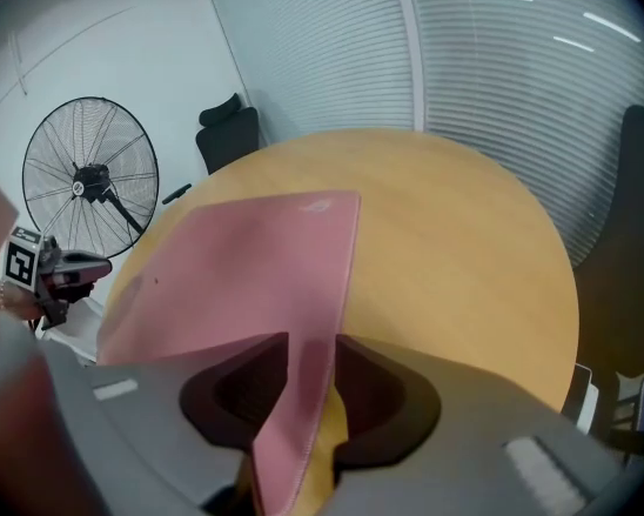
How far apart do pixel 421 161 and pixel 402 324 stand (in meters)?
0.345

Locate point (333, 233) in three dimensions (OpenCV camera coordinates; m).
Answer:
(0.015, -0.032, 0.227)

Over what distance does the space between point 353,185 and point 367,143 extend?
9.92 inches

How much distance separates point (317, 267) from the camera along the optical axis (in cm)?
19.6

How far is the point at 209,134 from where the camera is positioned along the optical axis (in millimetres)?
944

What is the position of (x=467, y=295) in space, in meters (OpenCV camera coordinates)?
(0.135, 0.036, 0.140)

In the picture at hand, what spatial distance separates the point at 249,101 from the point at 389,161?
1208mm

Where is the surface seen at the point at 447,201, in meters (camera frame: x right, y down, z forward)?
(0.186, -0.081, 0.227)

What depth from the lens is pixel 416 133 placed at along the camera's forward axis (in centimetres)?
45.2

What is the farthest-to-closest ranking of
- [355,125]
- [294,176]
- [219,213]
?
[355,125], [294,176], [219,213]

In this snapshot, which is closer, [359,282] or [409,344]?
[409,344]

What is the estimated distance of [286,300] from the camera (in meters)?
0.176

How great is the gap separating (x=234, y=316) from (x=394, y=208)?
247 mm

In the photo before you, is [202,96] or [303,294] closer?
[303,294]

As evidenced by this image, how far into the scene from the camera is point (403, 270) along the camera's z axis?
17.5 centimetres

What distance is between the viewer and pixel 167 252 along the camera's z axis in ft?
0.969

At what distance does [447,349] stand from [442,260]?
0.300 feet

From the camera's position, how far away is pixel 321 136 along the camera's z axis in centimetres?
59.6

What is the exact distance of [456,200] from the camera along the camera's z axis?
8.80 inches

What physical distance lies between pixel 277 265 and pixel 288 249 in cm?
2.5

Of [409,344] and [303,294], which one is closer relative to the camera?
[409,344]

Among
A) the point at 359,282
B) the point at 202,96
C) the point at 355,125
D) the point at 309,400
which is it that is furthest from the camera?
the point at 202,96

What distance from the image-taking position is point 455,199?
22.6cm
